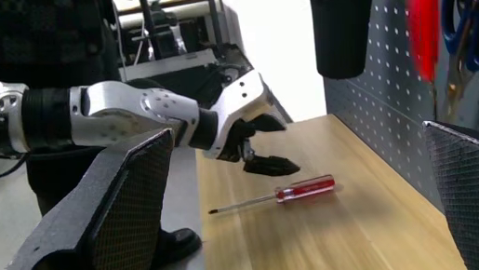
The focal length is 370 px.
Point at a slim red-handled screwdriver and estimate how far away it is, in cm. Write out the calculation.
Pixel: (321, 184)
Edge pixels: (209, 211), (334, 181)
Apparent span = √((334 - 209)² + (211 - 181)²) = 129 px
Real span ≈ 18.9 cm
Distance = focal length · real span / apparent span = 370 · 18.9 / 129 = 54.2 cm
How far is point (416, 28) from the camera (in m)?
0.292
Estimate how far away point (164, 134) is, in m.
0.096
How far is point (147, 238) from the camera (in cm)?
8.1
